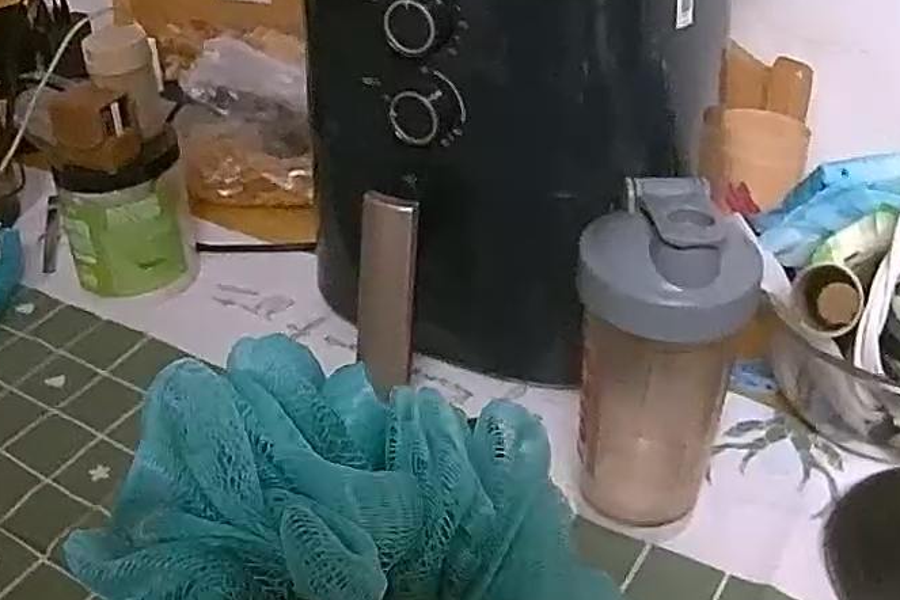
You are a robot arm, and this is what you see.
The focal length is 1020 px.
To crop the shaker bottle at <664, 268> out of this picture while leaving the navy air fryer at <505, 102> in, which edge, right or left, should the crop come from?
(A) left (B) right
(B)
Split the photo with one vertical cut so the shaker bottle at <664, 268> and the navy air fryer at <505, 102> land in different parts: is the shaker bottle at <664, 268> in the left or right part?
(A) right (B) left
(A)
